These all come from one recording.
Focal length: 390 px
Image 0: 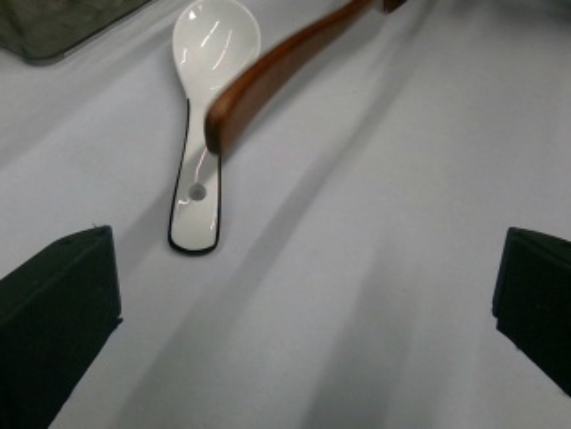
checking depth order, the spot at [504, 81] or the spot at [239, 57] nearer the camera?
The spot at [239, 57] is closest.

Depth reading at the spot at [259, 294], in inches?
Around 5.1 inches.

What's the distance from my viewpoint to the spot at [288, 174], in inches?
Roughly 6.4 inches.

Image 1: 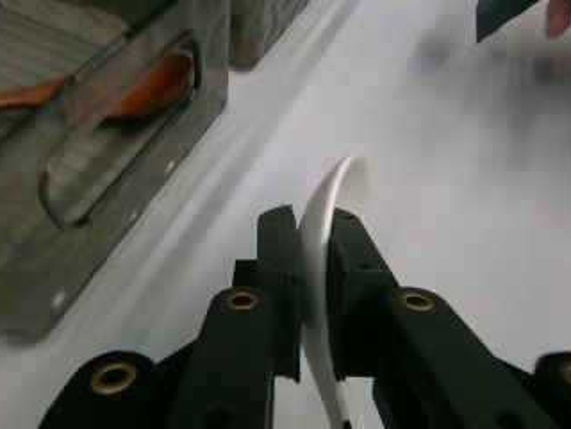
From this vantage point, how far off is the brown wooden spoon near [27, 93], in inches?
7.1 inches or so.

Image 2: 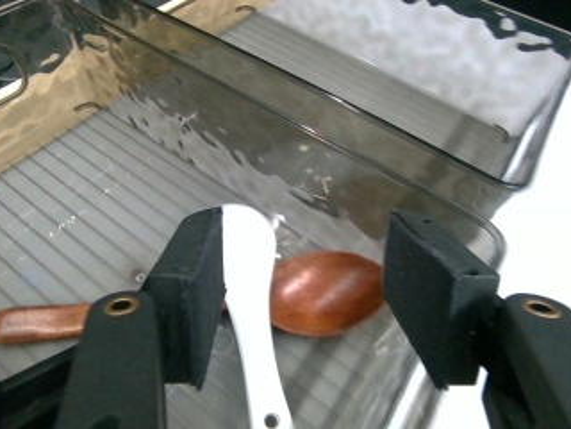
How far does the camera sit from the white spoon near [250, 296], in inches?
Looks like 7.0 inches.

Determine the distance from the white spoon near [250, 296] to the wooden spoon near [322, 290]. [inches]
About 1.3 inches.

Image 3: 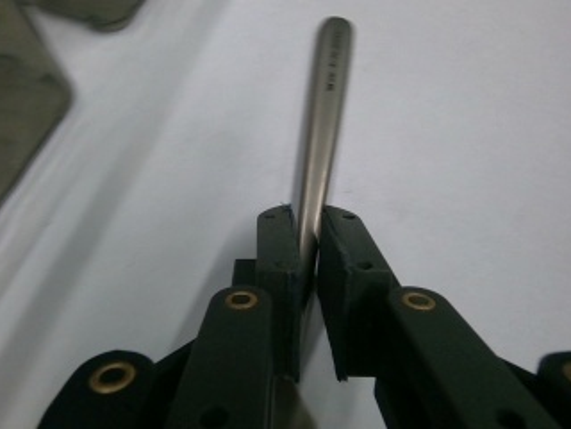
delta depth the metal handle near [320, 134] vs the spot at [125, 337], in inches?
1.1 inches behind.

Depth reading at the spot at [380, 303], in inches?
Its depth is about 2.9 inches.

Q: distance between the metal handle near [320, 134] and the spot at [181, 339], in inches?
About 3.0 inches.

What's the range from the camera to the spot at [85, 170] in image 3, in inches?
Somewhere near 4.7 inches.

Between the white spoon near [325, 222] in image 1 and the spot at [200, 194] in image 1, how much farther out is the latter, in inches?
The gap is 3.3 inches.

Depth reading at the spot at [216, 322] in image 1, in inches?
Its depth is about 2.4 inches.

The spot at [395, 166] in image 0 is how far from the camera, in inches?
It's roughly 6.9 inches from the lens.

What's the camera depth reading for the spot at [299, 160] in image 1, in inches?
It's 7.7 inches away.

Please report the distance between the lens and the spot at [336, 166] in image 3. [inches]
Around 5.0 inches.

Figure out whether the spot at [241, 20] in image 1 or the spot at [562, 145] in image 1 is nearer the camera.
The closer one is the spot at [241, 20] in image 1.

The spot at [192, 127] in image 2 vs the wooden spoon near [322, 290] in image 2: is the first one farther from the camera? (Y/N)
Y

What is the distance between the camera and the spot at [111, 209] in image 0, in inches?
About 5.5 inches.

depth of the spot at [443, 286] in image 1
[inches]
That's 6.7 inches.

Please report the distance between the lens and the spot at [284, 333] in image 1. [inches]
Roughly 3.1 inches from the viewpoint.

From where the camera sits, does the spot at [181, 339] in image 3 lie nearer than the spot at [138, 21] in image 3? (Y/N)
Y

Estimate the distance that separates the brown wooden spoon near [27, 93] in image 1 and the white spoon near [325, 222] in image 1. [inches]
I'd say 6.7 inches.

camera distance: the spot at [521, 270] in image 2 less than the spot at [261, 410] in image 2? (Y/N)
N

